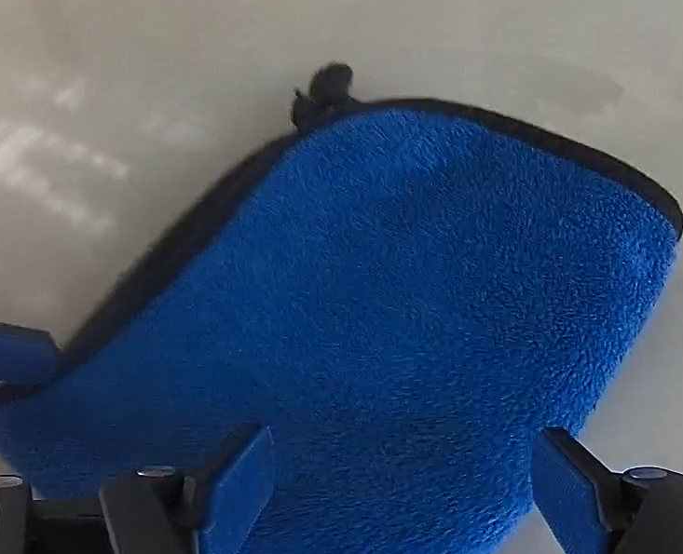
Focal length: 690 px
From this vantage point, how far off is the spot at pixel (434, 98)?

11.1 inches

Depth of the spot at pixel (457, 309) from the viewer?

7.9 inches

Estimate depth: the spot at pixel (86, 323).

8.8 inches

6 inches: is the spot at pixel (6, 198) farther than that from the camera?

yep

